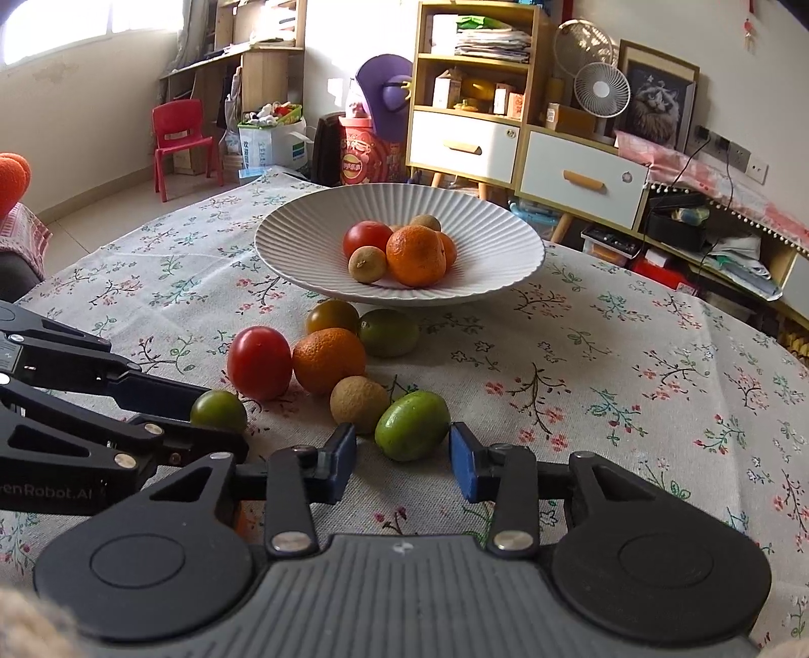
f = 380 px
Question: What's the actual width across the lime near <414, 425>? (in inches)
Answer: I'd say 1.3 in.

Question: what's the real distance the white ribbed bowl near <299, 241> to the red tomato near <259, 355>
(in inches)
Answer: I get 5.2 in.

Question: Which object lies further away from the lens, the white ribbed bowl or the red tomato near <259, 355>?
Answer: The white ribbed bowl.

